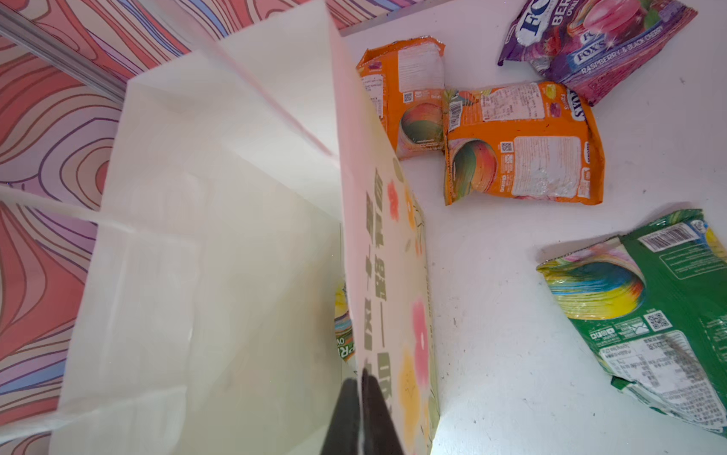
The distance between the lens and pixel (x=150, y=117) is 14.3 cm.
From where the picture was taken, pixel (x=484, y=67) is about 36.8 cm away.
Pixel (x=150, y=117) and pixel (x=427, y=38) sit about 35.0 cm from each other.
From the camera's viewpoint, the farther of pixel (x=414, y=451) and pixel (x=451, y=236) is pixel (x=451, y=236).
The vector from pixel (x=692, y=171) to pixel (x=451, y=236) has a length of 21.7 cm.
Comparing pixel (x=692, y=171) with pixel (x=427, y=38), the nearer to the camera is pixel (x=692, y=171).
